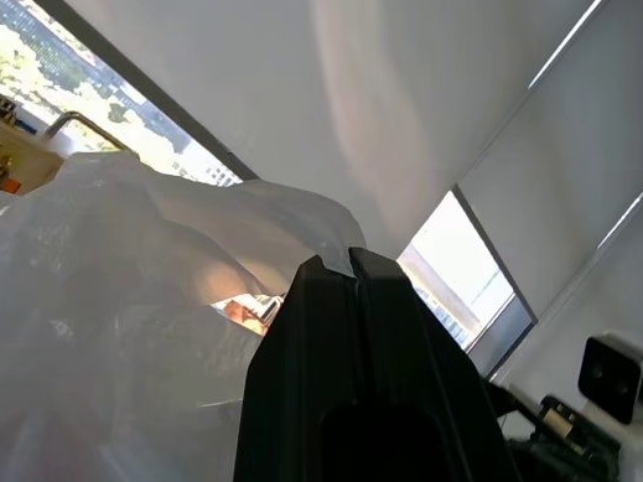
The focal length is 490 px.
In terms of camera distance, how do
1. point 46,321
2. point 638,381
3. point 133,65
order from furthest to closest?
point 133,65 → point 638,381 → point 46,321

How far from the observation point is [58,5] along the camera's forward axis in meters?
0.69

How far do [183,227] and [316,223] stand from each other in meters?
0.03

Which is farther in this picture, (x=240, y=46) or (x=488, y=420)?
(x=240, y=46)

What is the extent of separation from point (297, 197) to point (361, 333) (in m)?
0.05

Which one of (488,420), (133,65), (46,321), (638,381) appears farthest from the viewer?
(133,65)

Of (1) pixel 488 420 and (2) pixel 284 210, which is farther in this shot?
(2) pixel 284 210

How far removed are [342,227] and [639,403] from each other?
0.632ft

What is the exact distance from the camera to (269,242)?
109 millimetres

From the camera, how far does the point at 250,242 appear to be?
0.11 meters

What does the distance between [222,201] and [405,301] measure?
0.186ft

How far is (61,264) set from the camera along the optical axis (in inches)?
4.16

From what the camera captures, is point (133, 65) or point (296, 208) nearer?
point (296, 208)

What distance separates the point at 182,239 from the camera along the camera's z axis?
0.11 metres

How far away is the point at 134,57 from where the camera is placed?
746 mm

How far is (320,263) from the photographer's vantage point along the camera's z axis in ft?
0.30

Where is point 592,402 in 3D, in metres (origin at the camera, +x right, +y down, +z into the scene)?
(0.132, 0.079, 0.247)

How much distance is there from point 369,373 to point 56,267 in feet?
0.25

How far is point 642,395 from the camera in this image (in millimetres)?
224

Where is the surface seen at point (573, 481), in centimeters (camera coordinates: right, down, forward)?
(10.9, 10.4, 21.9)

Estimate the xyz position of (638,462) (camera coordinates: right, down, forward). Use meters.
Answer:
(0.141, 0.099, 0.227)

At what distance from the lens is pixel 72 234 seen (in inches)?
4.29

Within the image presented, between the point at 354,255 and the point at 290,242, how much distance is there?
19mm
